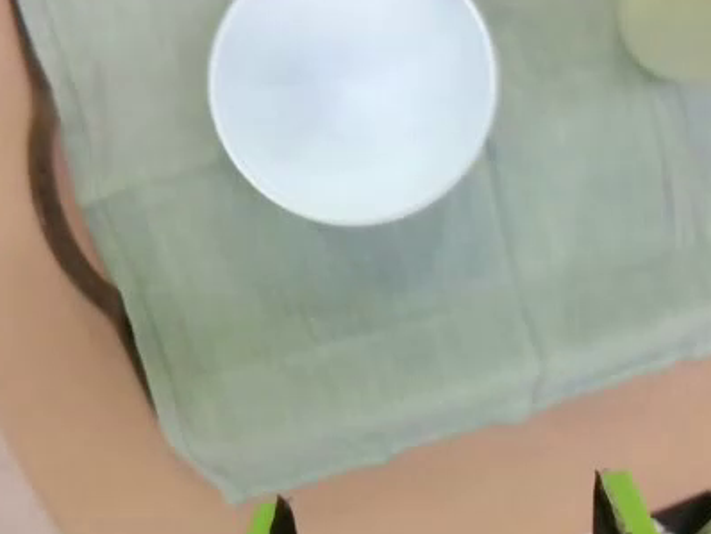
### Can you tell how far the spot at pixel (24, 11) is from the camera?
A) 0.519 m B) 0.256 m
B

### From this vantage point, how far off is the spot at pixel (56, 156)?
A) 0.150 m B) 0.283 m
B

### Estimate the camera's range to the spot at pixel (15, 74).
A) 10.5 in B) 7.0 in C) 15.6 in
A

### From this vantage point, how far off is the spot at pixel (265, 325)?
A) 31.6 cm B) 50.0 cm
A

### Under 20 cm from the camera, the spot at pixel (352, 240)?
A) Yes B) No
B

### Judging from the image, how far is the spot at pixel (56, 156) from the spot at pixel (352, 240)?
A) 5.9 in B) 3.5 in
A

